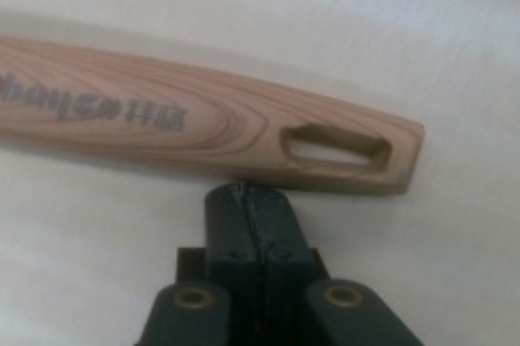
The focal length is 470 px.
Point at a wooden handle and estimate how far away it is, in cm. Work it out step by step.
Location: (145, 109)
Endpoints: (126, 159), (144, 58)
Size in pixels = √((144 − 126)² + (159 − 58)²) = 103 px
Actual size ≈ 2.5 cm
Depth = focal length × actual size ÷ size in pixels = 470 × 2.5 ÷ 103 = 11.4 cm
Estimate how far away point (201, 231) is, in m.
0.13
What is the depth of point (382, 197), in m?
0.12
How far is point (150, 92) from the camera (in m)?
0.11
